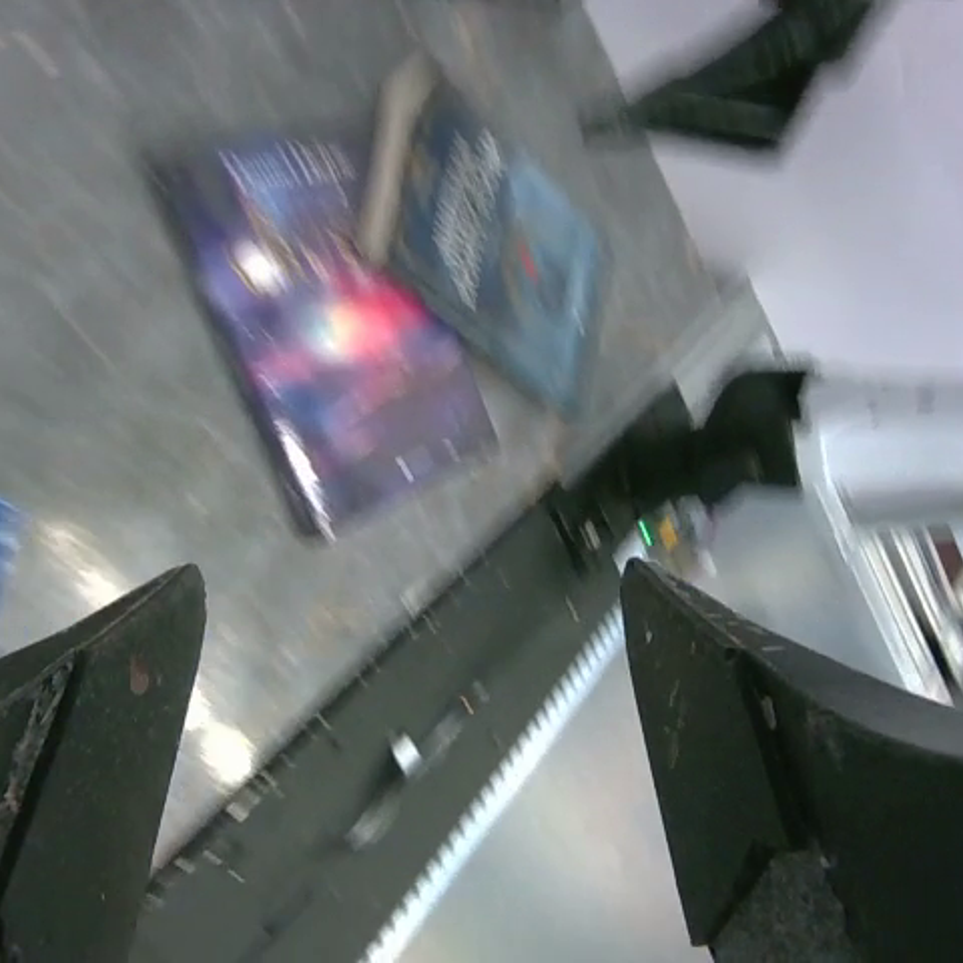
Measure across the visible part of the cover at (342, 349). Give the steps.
True span ≈ 21.3 cm
Edges: (253, 140), (403, 492)
Span in pixels = √((403 - 253)² + (492 - 140)²) = 383 px
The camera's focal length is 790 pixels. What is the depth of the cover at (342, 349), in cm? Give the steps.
Depth = focal length × true span / span in pixels = 790 × 21.3 / 383 = 43.9 cm
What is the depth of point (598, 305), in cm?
62.8
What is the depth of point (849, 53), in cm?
26.4
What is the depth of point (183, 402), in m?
0.401
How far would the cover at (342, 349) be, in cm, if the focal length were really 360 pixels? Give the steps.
Depth = focal length × true span / span in pixels = 360 × 21.3 / 383 = 20.0 cm
